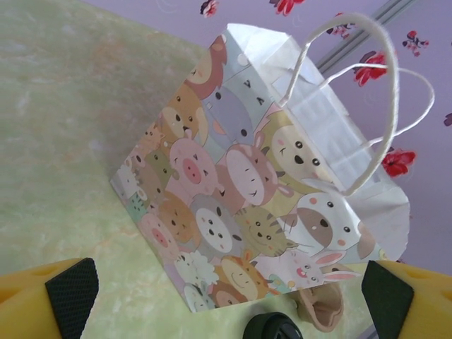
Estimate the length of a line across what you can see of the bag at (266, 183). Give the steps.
True span ~ 23.3 cm
Opposite edges: (234, 24), (288, 291)
Span in the image = sqrt((288 - 234)**2 + (291 - 24)**2) = 272 px
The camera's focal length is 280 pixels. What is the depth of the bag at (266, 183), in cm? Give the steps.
Distance from the camera = focal length * true span / span in the image = 280 * 23.3 / 272 = 24.0 cm
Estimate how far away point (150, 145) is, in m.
0.298
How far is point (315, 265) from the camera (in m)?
0.223
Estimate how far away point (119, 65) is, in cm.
48.8
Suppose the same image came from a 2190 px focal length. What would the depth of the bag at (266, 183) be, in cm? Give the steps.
Distance from the camera = focal length * true span / span in the image = 2190 * 23.3 / 272 = 187.6 cm
